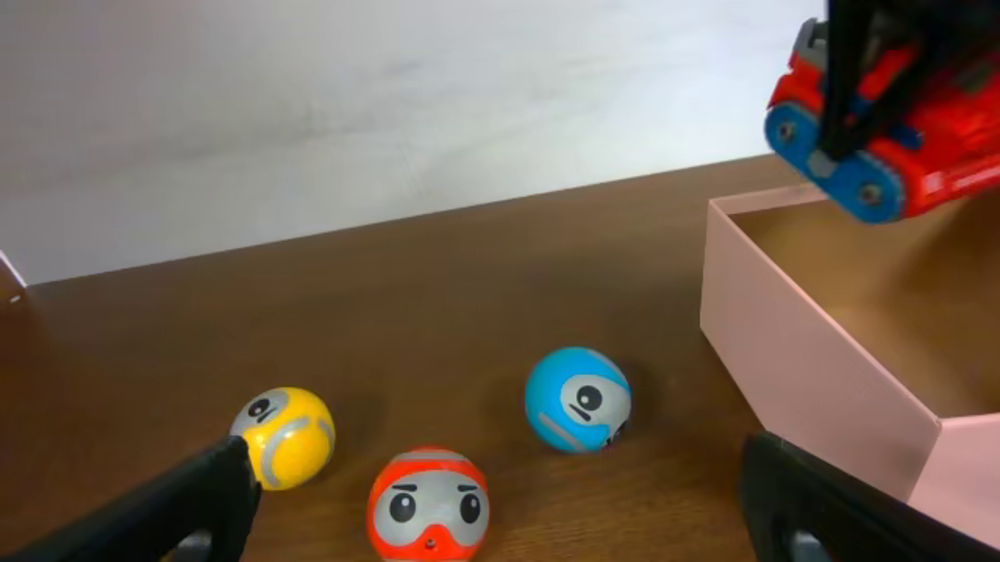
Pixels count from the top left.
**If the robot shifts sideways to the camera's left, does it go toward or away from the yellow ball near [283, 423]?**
Toward.

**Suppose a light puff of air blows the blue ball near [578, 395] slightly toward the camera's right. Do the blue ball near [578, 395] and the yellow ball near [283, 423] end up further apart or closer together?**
Further apart.

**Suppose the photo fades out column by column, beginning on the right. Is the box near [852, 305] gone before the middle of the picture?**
Yes.

